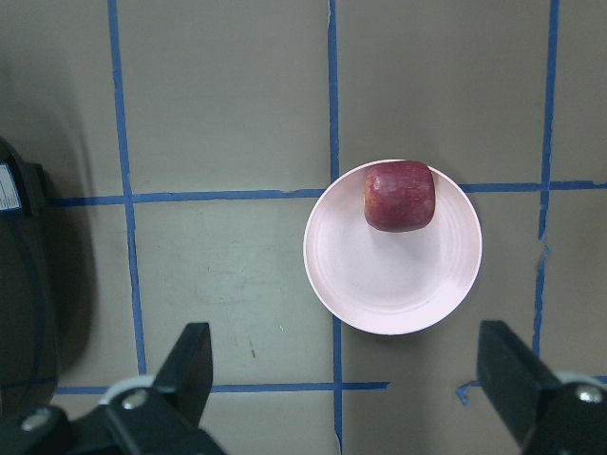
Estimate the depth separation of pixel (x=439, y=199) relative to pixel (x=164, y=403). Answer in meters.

0.390 m.

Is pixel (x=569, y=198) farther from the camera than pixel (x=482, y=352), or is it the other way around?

The farther one is pixel (x=569, y=198).

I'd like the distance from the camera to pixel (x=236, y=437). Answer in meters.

0.559 m, roughly.

